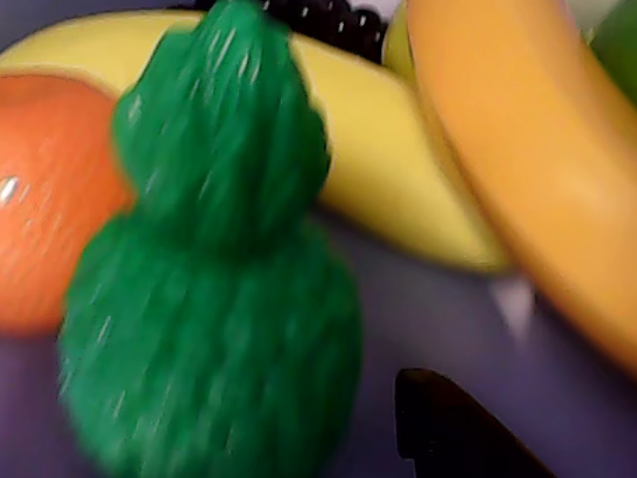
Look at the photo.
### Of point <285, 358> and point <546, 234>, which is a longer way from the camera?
Point <546, 234>.

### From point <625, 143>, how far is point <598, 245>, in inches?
0.7 in.

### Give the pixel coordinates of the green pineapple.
<213, 312>

